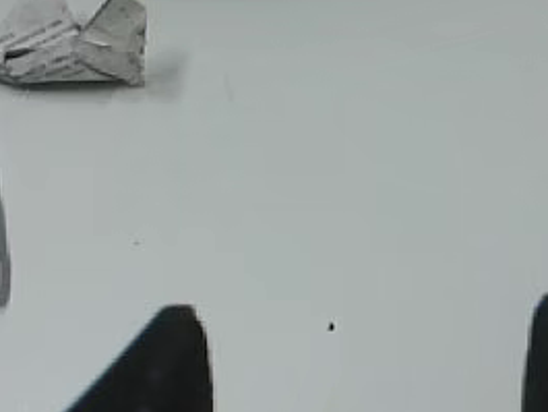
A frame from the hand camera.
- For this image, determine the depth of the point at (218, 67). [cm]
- approx. 45.8 cm
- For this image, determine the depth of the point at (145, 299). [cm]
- approx. 39.0 cm
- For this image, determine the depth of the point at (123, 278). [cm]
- approx. 39.6 cm
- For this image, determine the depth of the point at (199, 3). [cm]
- approx. 48.4 cm
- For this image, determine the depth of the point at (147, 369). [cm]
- approx. 10.2 cm
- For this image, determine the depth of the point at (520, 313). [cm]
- approx. 36.8 cm
